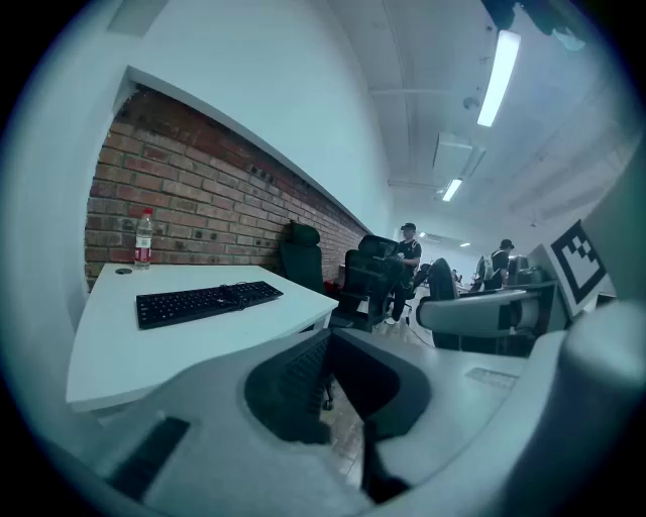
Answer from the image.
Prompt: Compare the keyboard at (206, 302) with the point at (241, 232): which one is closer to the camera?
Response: The keyboard at (206, 302).

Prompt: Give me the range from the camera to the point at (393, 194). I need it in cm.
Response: 402 cm.

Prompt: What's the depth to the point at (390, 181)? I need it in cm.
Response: 332 cm.

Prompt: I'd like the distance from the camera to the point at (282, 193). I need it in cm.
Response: 100 cm.

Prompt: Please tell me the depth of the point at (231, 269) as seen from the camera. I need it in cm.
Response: 75 cm.

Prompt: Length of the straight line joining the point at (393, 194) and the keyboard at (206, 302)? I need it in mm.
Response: 4742 mm.

